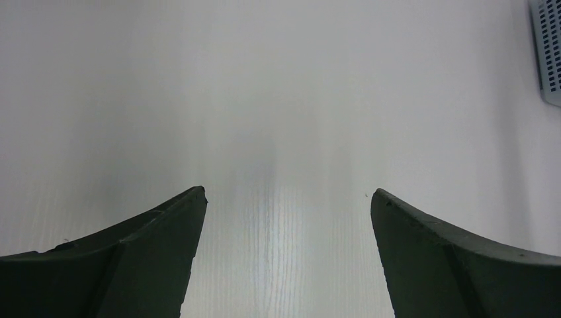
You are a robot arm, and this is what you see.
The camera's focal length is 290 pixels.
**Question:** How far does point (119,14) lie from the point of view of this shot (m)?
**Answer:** 0.244 m

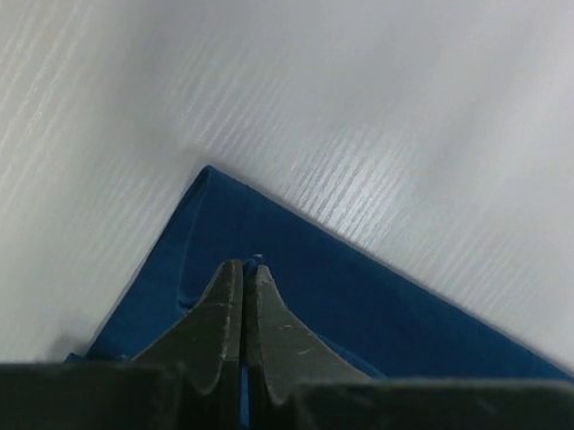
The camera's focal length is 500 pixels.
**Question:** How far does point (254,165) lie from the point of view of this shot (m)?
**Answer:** 0.213 m

